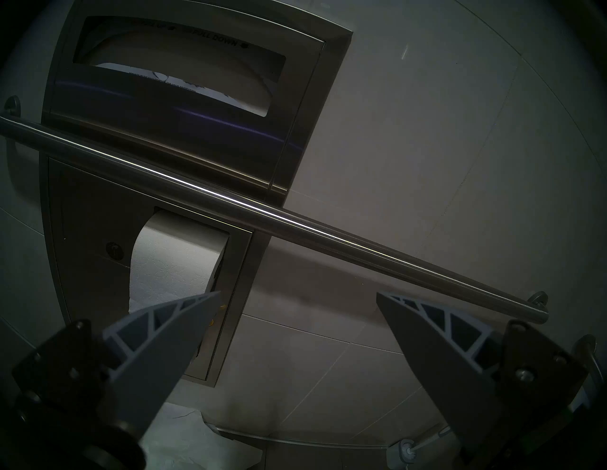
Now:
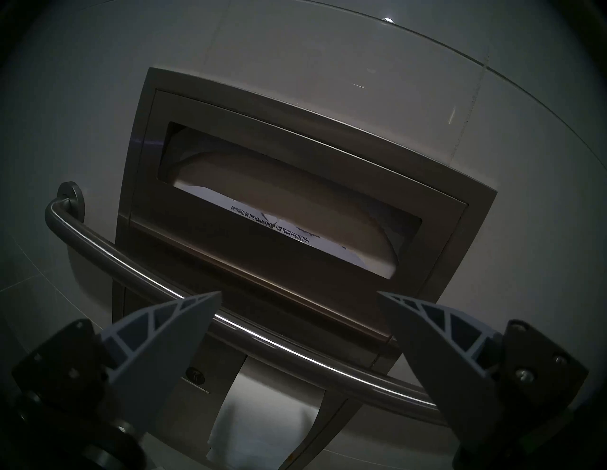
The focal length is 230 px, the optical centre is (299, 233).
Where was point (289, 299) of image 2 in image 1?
[184, 153]
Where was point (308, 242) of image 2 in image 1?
[195, 90]
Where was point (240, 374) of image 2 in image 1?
[145, 228]
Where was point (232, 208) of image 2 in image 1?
[129, 72]
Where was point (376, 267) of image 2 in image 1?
[254, 111]
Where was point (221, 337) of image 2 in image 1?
[116, 175]
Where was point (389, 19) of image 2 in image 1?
out of view
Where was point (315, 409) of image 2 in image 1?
[217, 255]
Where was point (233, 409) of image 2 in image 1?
[143, 261]
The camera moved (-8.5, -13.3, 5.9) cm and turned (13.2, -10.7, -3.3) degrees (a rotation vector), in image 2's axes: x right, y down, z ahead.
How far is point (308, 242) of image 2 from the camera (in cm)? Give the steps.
In image 1: (195, 90)
Lens distortion: too large to triangulate
Depth by eye ≈ 27.6 cm
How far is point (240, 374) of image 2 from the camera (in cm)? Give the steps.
In image 1: (145, 228)
Lens distortion: too large to triangulate
Depth by eye ≈ 29.5 cm
